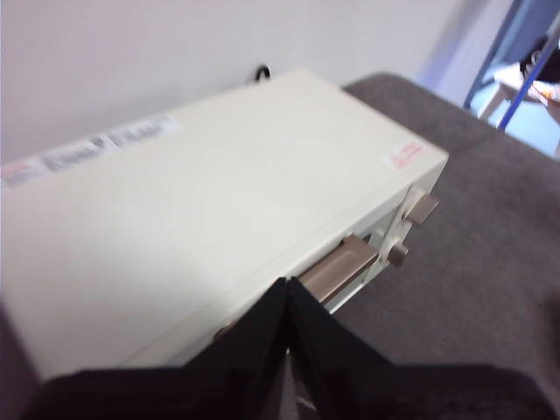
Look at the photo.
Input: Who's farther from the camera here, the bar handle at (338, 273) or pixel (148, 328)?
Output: the bar handle at (338, 273)
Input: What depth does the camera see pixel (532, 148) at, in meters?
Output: approx. 0.797m
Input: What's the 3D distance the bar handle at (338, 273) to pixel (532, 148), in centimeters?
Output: approx. 70.3cm
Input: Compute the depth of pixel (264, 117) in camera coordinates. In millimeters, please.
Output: approx. 389mm
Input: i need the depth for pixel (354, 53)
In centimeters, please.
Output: approx. 84.6cm
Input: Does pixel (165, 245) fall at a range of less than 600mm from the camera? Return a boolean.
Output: true
